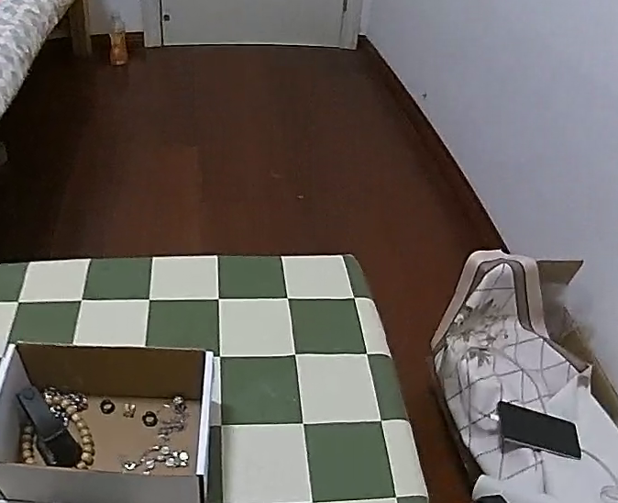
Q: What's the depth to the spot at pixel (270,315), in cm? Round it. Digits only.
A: 59
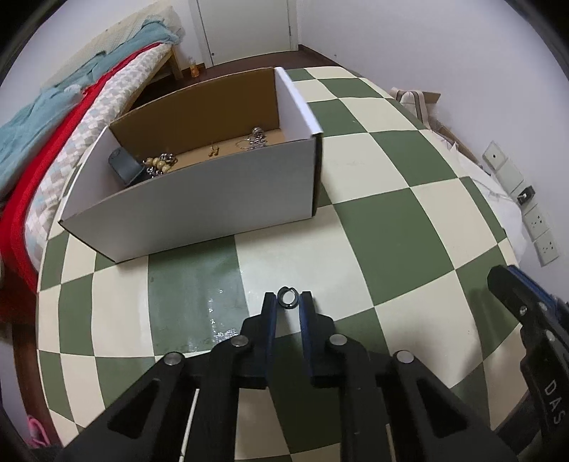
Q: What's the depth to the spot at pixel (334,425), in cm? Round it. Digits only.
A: 9
